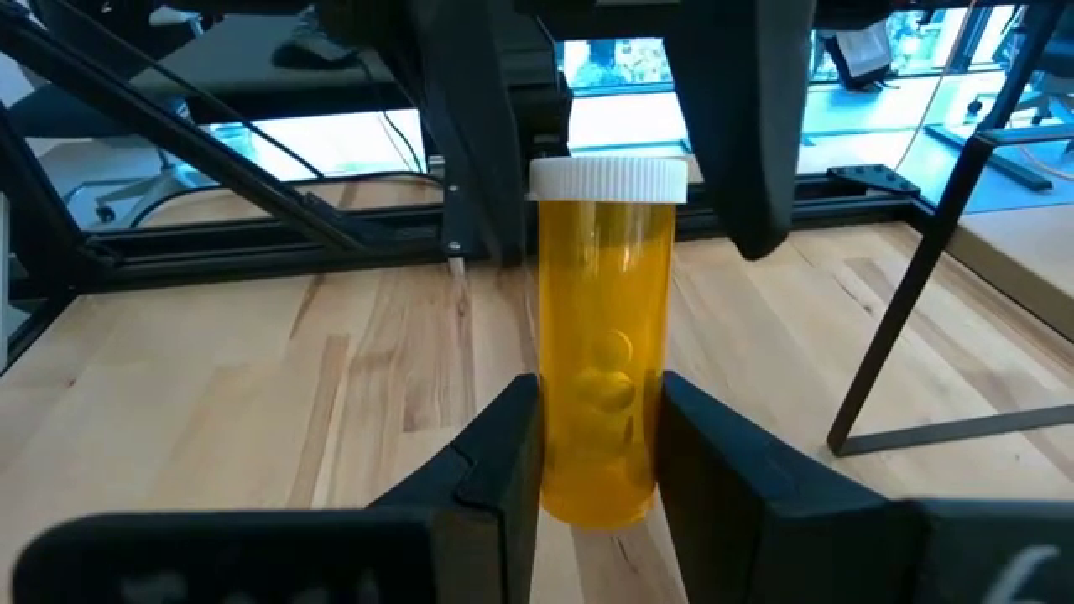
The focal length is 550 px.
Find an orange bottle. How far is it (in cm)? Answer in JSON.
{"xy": [606, 328], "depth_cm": 9.1}
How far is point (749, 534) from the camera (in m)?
0.06
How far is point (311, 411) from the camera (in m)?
0.33
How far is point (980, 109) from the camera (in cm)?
298.7
